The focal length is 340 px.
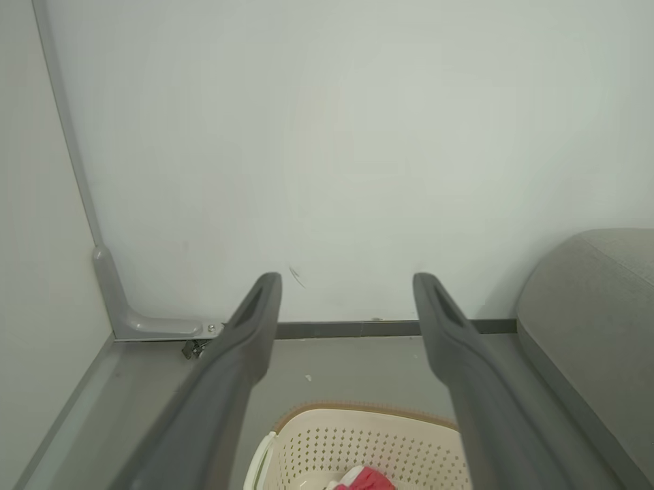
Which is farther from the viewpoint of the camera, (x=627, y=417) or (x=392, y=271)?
(x=392, y=271)

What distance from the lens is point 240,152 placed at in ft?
1.821

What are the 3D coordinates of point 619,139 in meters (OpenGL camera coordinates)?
(0.551, 0.199, -0.567)

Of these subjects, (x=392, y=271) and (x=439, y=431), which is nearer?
(x=439, y=431)

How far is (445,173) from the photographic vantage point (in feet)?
1.942

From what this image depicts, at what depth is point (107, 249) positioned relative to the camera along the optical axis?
0.598m

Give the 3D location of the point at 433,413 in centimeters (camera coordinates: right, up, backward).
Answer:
(20.1, -31.9, -62.0)

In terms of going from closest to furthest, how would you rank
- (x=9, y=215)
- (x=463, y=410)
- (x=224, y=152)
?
(x=463, y=410) → (x=9, y=215) → (x=224, y=152)

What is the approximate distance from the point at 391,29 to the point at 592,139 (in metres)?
0.426

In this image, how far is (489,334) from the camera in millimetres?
820

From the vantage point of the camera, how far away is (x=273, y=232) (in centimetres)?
63.6

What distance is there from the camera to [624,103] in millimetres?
532

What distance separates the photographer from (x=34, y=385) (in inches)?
17.70

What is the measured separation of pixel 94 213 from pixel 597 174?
925 millimetres

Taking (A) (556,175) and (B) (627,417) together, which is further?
(A) (556,175)

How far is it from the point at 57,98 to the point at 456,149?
0.612m

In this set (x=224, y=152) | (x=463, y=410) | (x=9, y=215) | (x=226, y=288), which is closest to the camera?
(x=463, y=410)

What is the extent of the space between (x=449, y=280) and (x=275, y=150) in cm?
46.1

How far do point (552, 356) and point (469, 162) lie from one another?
1.331 feet

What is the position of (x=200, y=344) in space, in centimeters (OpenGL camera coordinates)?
(-24.6, -19.5, -67.9)

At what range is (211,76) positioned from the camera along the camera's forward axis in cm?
49.3

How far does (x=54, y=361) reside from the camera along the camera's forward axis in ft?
1.606

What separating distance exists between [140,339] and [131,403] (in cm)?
10.9
